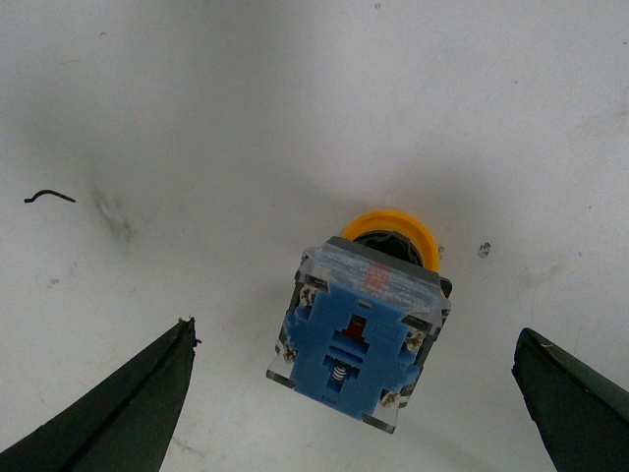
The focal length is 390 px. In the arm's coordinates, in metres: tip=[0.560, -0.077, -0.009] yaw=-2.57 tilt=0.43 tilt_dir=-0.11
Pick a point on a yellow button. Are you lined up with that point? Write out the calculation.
Yellow button: pixel (363, 329)
Where the gripper would land: (349, 323)
Offset right in the picture ≈ 0.005 m
Offset up in the picture ≈ 0.005 m
Picture right, in the arm's axes = (cos(yaw), sin(yaw)) = (cos(-2.57), sin(-2.57)) = (-0.841, -0.541)
Picture up, in the arm's axes = (-sin(yaw), cos(yaw)) = (0.541, -0.841)
Move = offset right × picture right + offset up × picture up = 0.005 × (-0.841, -0.541) + 0.005 × (0.541, -0.841) = (-0.001, -0.007) m
New position = tip + move = (0.560, -0.077) + (-0.001, -0.007) = (0.559, -0.084) m
Distance to move = √((-0.001)² + (-0.007)²) = 0.007 m
Lined up (within 0.02 m)? 0.007 < 0.02, so yes
